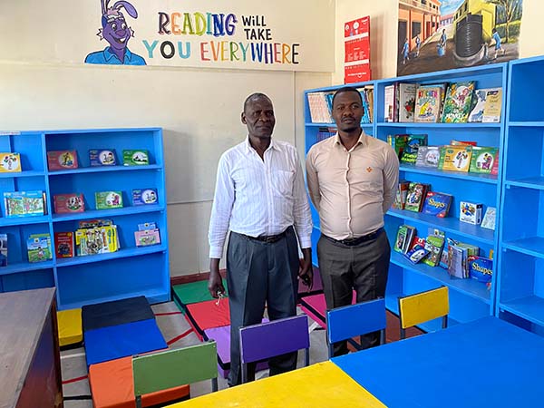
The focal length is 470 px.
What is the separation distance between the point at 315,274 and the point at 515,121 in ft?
8.04

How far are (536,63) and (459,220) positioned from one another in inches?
46.5

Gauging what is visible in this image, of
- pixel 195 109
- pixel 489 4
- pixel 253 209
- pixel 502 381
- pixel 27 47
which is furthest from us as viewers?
pixel 195 109

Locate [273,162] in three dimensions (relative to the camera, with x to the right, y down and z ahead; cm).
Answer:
(1, -22, 245)

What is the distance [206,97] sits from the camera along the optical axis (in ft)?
14.3

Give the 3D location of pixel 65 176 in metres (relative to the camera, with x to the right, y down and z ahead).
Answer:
(-1.72, -0.23, 3.91)

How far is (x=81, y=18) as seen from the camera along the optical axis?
3.81m

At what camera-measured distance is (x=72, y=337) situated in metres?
3.34

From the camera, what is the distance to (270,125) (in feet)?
7.86

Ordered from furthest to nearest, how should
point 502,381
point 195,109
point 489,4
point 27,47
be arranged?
point 195,109
point 27,47
point 489,4
point 502,381

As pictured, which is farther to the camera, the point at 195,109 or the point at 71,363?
the point at 195,109

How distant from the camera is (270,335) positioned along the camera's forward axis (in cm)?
193

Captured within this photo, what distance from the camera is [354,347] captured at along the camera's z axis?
10.5 feet

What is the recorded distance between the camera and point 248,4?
4.36m

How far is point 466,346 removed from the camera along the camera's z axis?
181 centimetres

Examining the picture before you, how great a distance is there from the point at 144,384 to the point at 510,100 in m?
2.37

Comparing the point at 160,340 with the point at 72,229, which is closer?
the point at 160,340

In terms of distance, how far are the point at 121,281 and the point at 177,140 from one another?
138cm

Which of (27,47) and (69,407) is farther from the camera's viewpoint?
(27,47)

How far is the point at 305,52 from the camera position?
4668 mm

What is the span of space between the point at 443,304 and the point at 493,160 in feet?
4.14

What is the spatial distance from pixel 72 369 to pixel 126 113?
213cm

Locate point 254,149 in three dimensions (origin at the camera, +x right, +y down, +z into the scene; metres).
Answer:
(-0.09, -0.29, 2.44)
